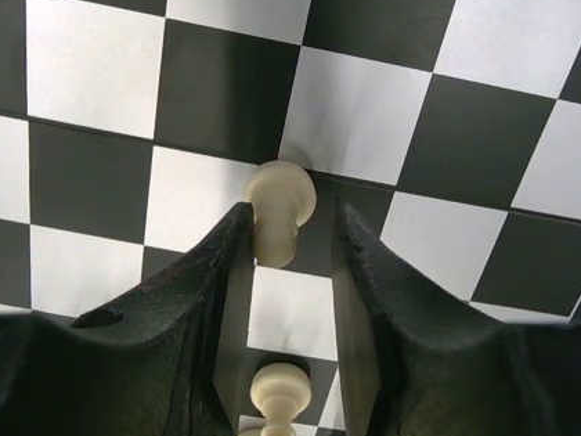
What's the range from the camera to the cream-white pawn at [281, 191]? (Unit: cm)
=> 14.7 centimetres.
